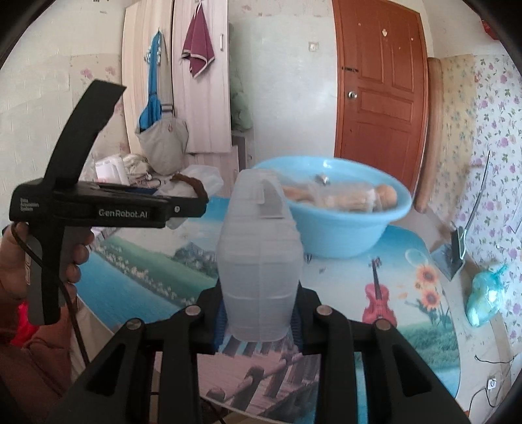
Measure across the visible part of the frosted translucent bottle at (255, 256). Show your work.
Actual size ≈ 3.2 cm
Edge pixels: (216, 263), (302, 248)
Apparent size = √((302 − 216)² + (263 − 248)²) = 87 px
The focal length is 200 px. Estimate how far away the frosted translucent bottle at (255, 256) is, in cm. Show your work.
Distance from the camera = focal length × actual size ÷ apparent size = 200 × 3.2 ÷ 87 = 7.4 cm
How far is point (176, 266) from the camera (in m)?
0.25
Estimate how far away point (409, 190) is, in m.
1.49
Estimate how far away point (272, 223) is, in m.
0.08
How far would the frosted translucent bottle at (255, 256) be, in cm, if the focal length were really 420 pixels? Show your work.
Distance from the camera = focal length × actual size ÷ apparent size = 420 × 3.2 ÷ 87 = 15.4 cm
